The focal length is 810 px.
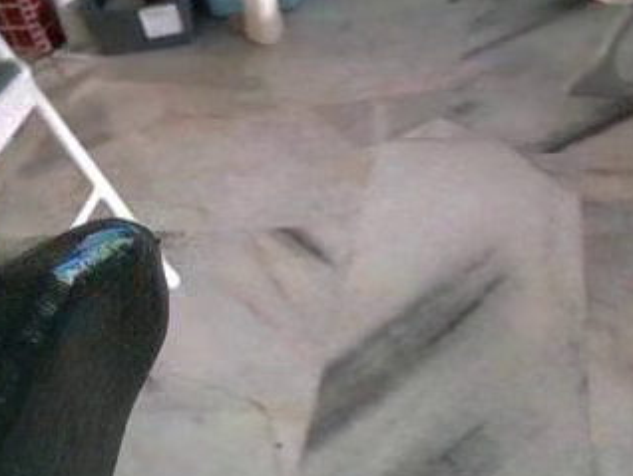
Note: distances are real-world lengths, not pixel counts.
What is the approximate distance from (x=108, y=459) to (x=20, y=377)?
0.024 m

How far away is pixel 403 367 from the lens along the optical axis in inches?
38.68

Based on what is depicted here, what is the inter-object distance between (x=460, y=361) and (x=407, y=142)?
1.413 feet

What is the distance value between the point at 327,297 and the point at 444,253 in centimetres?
17.1

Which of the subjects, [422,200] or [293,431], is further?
[422,200]

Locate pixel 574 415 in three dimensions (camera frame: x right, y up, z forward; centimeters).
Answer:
(28.9, -19.9, 90.1)

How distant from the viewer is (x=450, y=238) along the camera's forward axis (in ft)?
3.663

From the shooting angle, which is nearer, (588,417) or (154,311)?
(154,311)

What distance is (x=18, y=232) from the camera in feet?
4.158

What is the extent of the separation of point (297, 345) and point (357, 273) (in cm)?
13.6

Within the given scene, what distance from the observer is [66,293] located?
0.254 feet

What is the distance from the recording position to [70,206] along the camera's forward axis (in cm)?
129.2

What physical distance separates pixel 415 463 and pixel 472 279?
269mm

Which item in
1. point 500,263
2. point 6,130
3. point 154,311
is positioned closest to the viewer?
point 154,311

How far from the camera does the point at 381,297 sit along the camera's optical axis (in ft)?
3.485

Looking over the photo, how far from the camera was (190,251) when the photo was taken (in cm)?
118.0

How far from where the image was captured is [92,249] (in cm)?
8.6

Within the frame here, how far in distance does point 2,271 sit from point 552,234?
1.069 m

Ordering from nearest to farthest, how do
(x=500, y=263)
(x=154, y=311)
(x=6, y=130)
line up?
(x=154, y=311)
(x=6, y=130)
(x=500, y=263)

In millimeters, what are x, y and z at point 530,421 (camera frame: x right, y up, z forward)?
(240, -205, 905)

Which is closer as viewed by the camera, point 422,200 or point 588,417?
point 588,417

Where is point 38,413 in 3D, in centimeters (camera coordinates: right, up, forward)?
(-2.3, -1.5, 6.9)

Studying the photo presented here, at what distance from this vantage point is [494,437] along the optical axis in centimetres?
90.0
